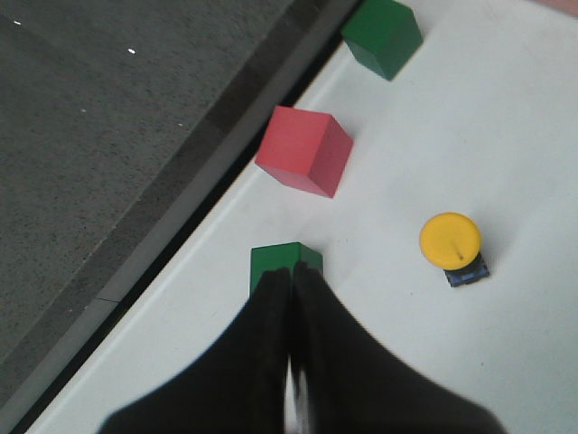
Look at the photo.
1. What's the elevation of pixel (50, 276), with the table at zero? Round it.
It's 10 centimetres up.
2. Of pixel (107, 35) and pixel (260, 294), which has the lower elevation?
Pixel (107, 35) is lower.
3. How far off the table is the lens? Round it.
The camera is at 37 centimetres.
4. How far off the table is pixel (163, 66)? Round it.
Its height is 9 centimetres.
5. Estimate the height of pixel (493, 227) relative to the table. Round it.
Its height is 0 centimetres.
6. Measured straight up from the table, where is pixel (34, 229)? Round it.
It's 9 centimetres up.
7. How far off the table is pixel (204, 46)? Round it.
It's 9 centimetres up.
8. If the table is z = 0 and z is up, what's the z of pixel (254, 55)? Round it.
Its height is 9 centimetres.
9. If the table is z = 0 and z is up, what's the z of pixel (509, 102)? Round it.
Its height is 0 centimetres.
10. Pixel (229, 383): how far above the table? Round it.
Its height is 31 centimetres.
